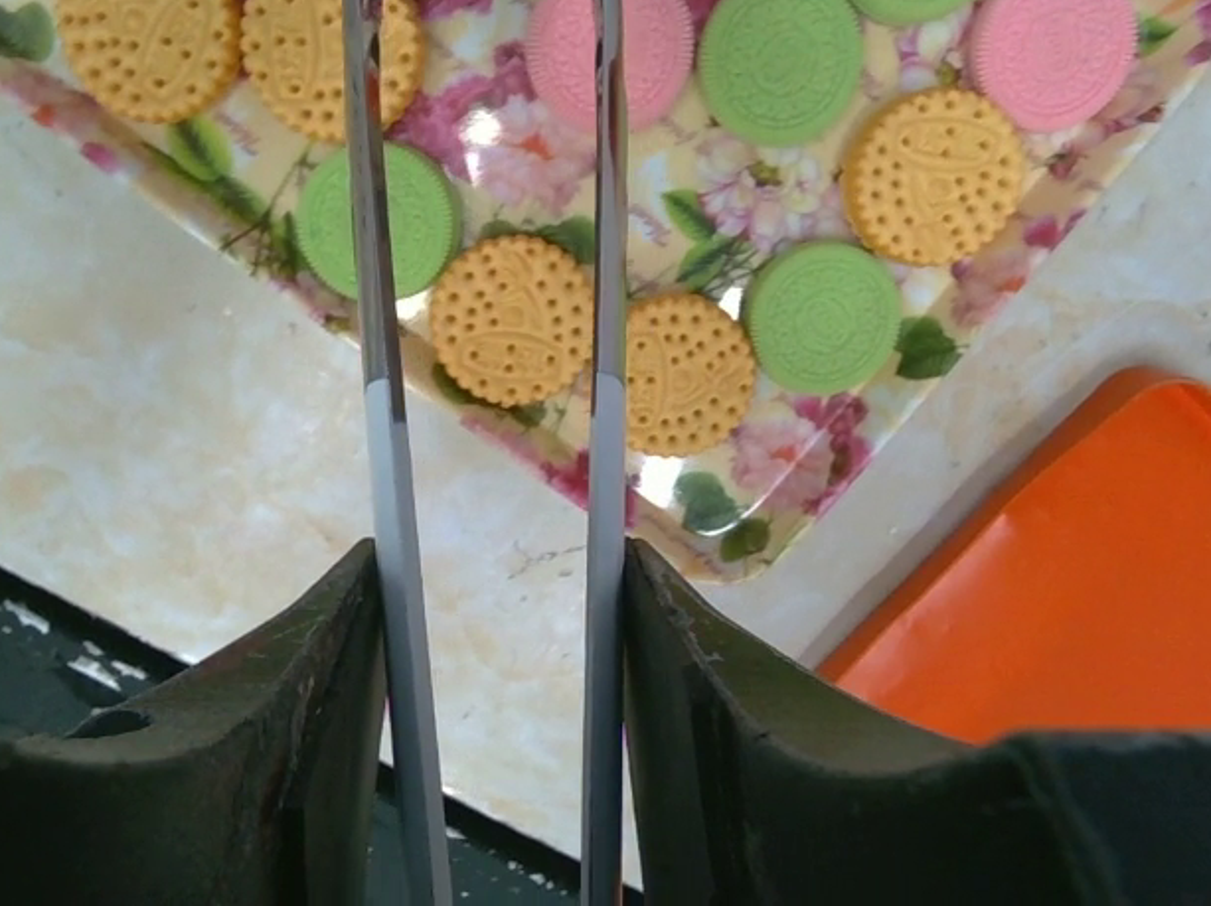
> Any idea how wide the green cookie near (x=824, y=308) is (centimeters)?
about 4.3 cm
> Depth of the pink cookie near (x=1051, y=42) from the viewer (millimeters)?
about 227 mm
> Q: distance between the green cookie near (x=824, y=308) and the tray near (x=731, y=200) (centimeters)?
about 4.1 cm
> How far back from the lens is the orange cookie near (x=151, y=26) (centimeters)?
about 22.1 cm
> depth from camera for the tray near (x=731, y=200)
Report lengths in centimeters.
about 24.3 cm
